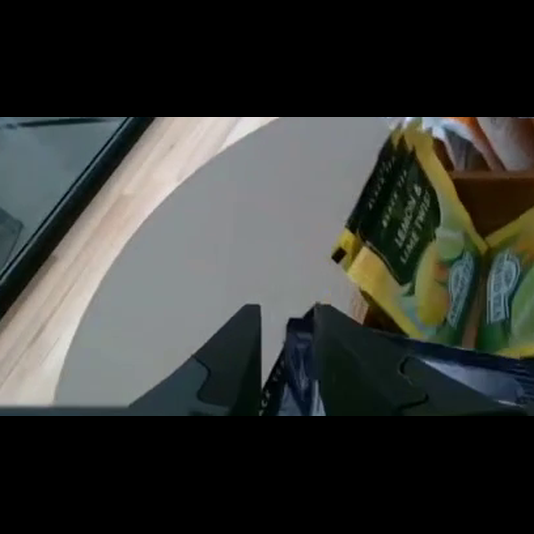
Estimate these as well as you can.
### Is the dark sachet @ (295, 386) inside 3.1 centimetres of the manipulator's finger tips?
Yes.

